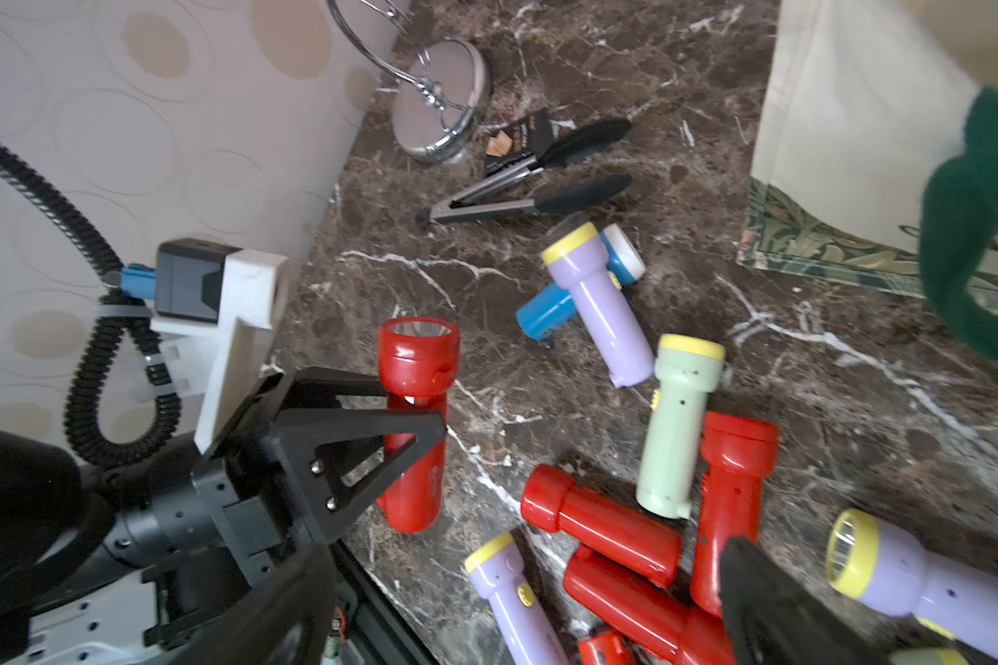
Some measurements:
Operator: A person stands in front of the camera, facing it. Which of their hands, left or right, is nearer to the red flashlight at pixel (739, 442)?
Robot: left
Operator: To approach the red flashlight at pixel (739, 442), should a gripper at the image's centre head left or right in the picture?
Robot: right
